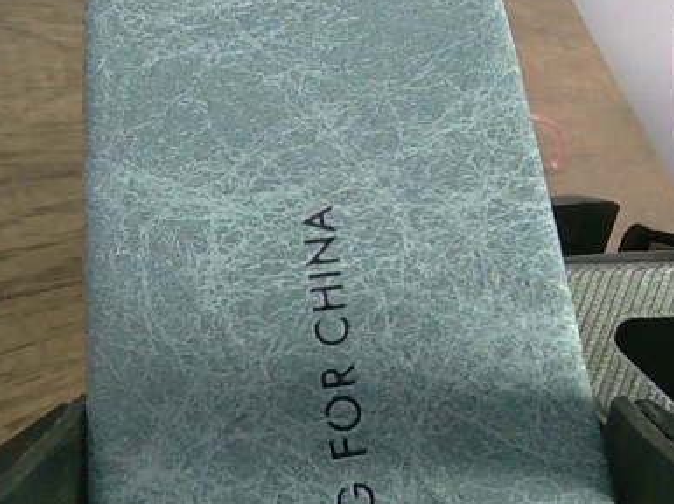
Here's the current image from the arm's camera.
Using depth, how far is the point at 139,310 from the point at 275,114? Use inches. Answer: 1.3 in
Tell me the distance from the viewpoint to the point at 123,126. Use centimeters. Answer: 9.5 cm
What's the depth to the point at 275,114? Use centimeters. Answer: 9.6 cm
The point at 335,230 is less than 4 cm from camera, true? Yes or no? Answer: no
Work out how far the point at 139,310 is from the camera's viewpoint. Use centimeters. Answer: 8.9 cm
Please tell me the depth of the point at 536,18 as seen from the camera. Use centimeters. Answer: 52.4 cm
